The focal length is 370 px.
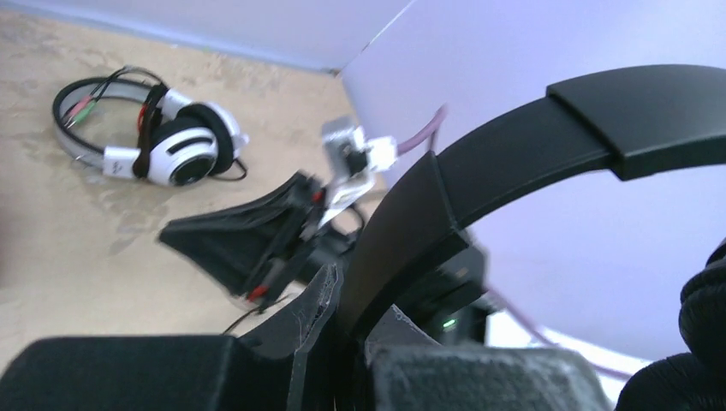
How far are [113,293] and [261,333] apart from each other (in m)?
0.44

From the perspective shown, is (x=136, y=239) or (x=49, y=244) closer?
(x=49, y=244)

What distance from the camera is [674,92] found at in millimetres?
61

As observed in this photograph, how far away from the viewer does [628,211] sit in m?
0.60

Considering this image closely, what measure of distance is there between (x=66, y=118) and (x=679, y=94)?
0.57m

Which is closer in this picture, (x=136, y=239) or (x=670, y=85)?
(x=670, y=85)

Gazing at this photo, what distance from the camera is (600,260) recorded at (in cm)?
63.7

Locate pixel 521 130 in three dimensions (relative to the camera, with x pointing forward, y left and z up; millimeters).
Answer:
(66, -28, 14)

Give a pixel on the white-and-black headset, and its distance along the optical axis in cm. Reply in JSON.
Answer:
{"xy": [171, 145], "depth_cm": 44.5}

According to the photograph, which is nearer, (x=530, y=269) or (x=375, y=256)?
(x=375, y=256)

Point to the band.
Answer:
(514, 145)

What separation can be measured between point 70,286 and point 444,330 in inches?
15.63

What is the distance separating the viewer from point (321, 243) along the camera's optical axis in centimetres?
27.8

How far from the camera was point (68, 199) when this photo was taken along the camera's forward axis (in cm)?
42.4

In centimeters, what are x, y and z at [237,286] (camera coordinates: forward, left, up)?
(29.4, 10.5, -6.2)

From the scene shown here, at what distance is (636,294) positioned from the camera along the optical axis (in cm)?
60.8

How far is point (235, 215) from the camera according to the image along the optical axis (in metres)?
0.29

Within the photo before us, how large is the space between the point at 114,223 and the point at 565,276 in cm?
72.2

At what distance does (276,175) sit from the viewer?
0.66m
